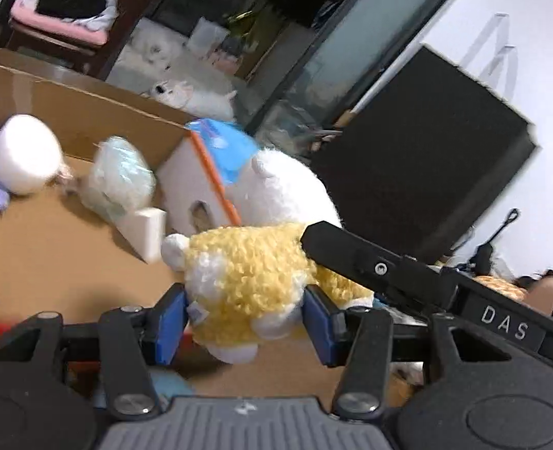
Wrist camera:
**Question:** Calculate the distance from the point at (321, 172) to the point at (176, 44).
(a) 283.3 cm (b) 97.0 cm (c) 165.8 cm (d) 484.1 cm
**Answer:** a

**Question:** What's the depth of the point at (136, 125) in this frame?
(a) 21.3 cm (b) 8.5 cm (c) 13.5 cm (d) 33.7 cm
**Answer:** d

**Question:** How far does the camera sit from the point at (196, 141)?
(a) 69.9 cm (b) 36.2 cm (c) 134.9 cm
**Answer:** b

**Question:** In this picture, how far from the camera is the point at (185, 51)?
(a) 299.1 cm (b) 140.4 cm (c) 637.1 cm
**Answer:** a

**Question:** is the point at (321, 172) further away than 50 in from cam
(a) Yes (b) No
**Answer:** b

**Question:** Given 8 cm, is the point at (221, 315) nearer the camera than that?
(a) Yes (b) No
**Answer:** b

